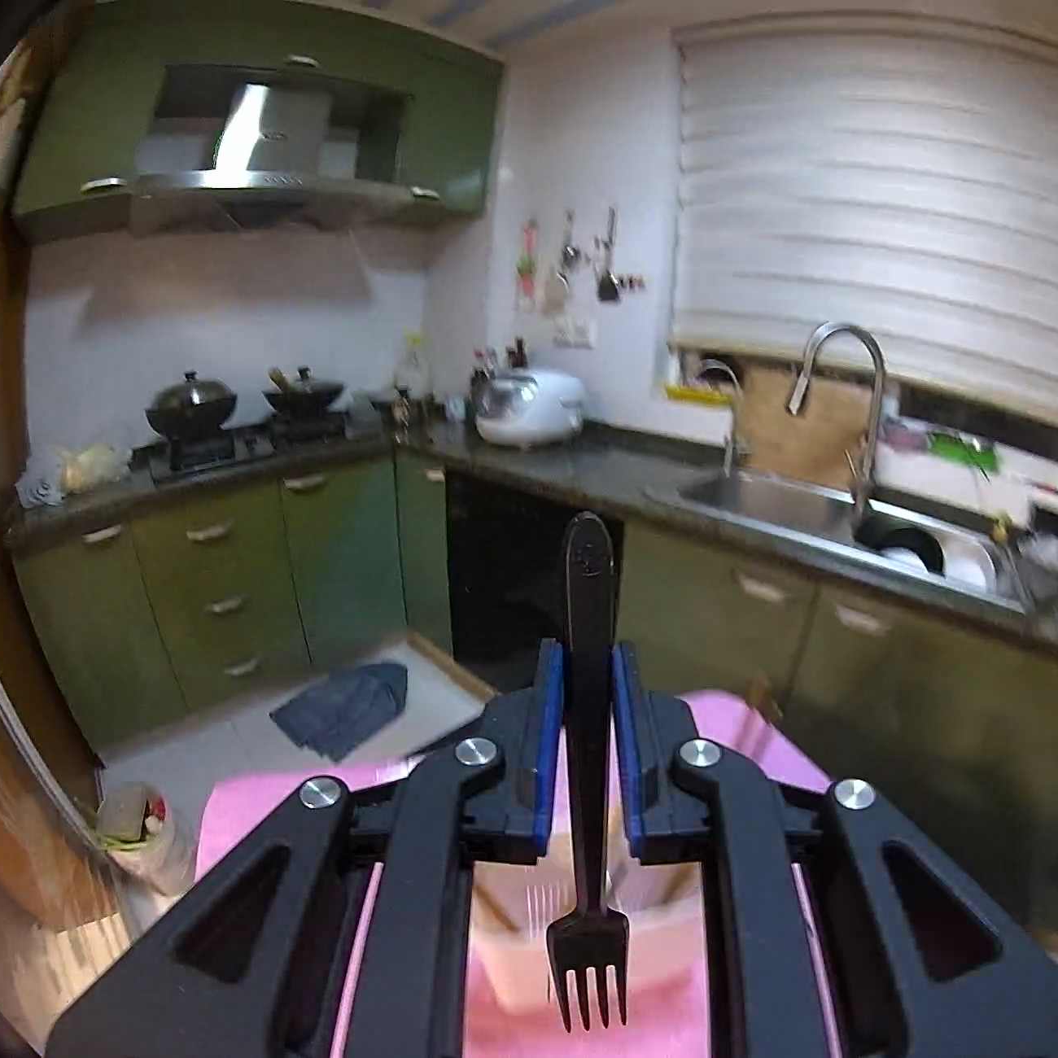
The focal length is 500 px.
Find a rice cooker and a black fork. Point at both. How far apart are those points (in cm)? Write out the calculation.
Rice cooker: pixel (537, 405), depth ≈ 136.7 cm
Black fork: pixel (591, 938), depth ≈ 12.0 cm
Difference across the image ≈ 50.5 cm
Depth difference = 136.7 - 12.0 = 124.7 cm
Distance = √(difference across the image² + depth difference²) = √(50.5² + 124.7²) = 134.5 cm
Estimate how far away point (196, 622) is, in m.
1.10
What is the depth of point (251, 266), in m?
1.35
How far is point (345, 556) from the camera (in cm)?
148.5
